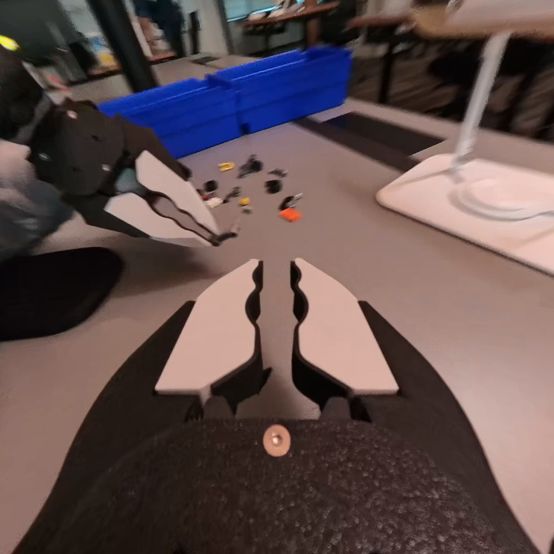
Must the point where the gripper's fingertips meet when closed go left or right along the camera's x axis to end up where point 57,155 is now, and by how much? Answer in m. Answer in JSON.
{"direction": "left", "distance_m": 0.174}

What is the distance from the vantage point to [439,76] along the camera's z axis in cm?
167.3

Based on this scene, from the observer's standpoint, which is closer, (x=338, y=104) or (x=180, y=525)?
(x=180, y=525)

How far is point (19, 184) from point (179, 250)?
6.59 inches

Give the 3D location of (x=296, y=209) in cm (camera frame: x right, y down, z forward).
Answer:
(2.8, -9.8, 33.4)

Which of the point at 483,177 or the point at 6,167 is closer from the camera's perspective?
the point at 6,167

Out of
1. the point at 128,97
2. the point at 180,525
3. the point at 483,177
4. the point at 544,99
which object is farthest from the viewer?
the point at 544,99

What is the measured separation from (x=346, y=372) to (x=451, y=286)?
20.6 cm

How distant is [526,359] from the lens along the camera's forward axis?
169 mm

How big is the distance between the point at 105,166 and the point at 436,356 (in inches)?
12.13

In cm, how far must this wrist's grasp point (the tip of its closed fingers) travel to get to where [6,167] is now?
30.4

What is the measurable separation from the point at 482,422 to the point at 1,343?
0.448 meters

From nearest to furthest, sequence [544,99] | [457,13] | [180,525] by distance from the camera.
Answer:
[180,525] < [457,13] < [544,99]

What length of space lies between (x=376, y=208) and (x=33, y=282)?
0.440 metres

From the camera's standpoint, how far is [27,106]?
5.28 inches

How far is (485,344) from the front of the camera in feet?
0.587

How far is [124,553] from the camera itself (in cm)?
3.6

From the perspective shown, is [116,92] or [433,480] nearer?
[433,480]

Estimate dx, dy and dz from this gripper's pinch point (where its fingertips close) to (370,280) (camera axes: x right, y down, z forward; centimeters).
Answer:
(9.5, 1.2, 9.0)

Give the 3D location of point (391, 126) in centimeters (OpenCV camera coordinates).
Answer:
(23.3, -30.7, 47.3)

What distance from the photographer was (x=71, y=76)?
3.278 metres

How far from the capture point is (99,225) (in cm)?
20.4

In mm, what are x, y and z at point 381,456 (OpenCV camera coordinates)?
(21, 36, 47)

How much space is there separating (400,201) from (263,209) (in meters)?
0.187

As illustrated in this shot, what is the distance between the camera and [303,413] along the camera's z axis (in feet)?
0.550

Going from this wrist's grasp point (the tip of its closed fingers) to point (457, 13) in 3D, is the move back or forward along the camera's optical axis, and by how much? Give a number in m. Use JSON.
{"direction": "forward", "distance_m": 0.062}

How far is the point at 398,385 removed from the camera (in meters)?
0.064
